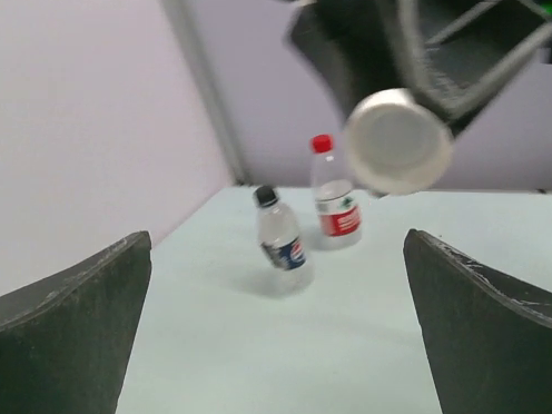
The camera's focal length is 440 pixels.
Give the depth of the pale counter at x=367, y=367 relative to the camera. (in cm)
48.9 centimeters.
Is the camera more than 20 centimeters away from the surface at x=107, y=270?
No.
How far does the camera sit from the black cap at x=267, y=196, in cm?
58.6 centimeters.
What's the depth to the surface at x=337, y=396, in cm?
47.0 centimeters.
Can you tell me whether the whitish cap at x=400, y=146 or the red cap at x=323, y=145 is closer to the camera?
The whitish cap.
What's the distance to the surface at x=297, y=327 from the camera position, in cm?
57.5 centimeters.
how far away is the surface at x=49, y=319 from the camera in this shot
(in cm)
8.7 centimeters.
